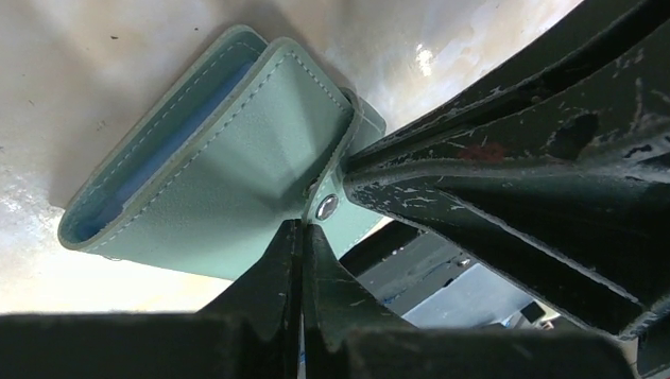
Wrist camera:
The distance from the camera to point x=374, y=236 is 10.3 in.
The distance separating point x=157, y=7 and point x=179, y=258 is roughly 2.8 in.
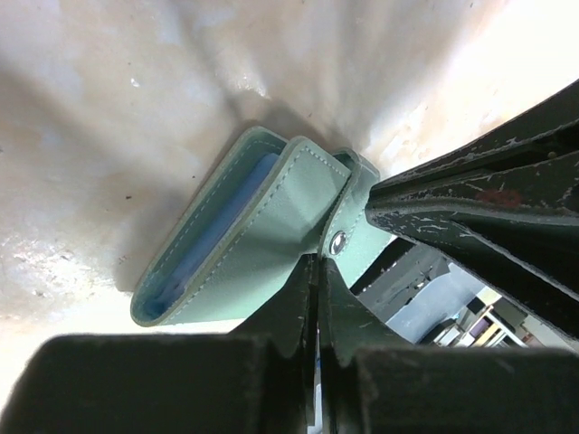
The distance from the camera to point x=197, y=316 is 4.9 in.
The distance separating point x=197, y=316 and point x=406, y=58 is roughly 4.5 in.
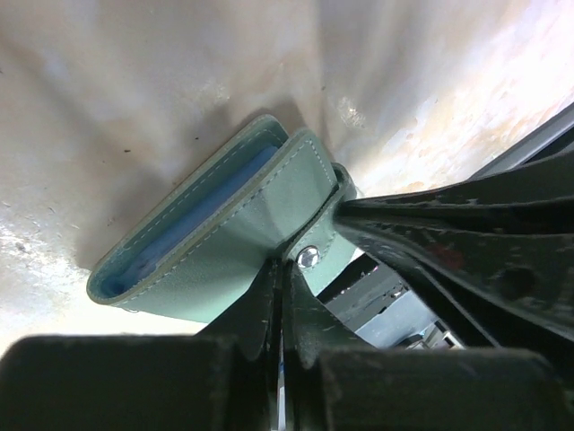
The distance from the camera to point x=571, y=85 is 10.1 in.
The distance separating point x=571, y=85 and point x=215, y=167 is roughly 10.4 in.
